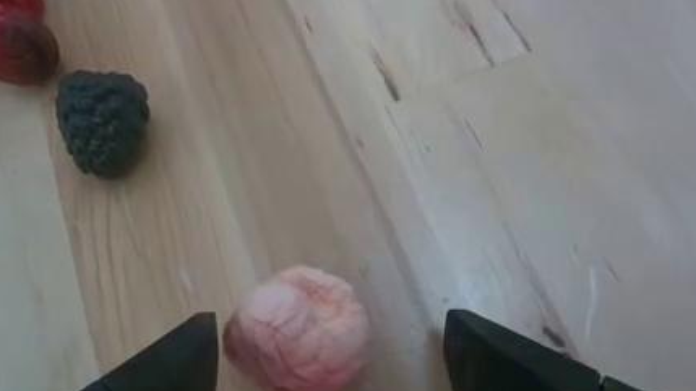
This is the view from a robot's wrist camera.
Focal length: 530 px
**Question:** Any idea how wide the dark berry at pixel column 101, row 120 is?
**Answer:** 2.1 cm

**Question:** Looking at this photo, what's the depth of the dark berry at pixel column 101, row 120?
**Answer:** 13.0 cm

